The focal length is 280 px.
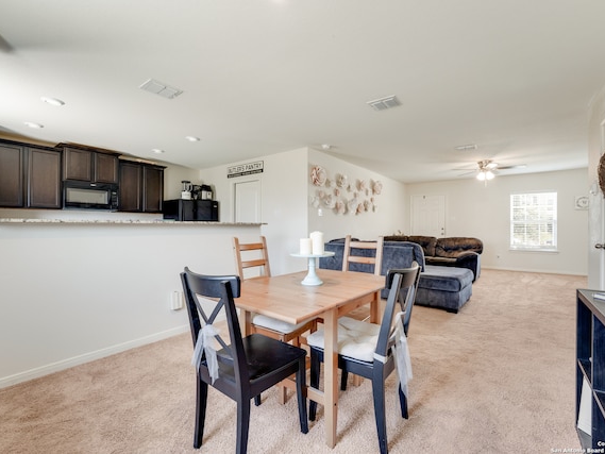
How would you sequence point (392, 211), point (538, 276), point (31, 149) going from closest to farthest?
point (31, 149) → point (538, 276) → point (392, 211)

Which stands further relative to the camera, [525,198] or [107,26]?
[525,198]

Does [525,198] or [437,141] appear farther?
[525,198]

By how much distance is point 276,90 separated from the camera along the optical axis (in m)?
2.60

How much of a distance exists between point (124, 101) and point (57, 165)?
2312 mm

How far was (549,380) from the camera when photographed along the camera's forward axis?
2007 mm

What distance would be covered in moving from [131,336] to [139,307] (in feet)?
0.82

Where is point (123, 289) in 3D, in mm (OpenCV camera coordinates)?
(-1567, 550, 2480)

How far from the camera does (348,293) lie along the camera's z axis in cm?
160

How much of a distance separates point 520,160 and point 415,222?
323 centimetres

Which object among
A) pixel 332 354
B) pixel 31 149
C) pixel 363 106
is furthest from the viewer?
pixel 31 149

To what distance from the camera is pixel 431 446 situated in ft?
4.60

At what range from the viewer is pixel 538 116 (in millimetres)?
3151

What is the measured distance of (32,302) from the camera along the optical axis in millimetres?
2016

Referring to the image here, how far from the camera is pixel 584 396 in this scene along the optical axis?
4.50 ft

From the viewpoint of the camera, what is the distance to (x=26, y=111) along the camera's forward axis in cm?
305

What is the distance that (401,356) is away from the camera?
1.43 metres

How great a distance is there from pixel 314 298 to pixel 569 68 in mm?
2667

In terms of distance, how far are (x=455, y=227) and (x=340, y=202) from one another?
414cm

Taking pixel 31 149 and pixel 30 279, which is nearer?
pixel 30 279

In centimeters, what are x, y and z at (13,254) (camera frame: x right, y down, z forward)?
(-196, 19, 192)

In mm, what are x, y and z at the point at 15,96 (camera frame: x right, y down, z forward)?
(-2734, -1246, 2690)

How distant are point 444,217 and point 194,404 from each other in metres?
7.60
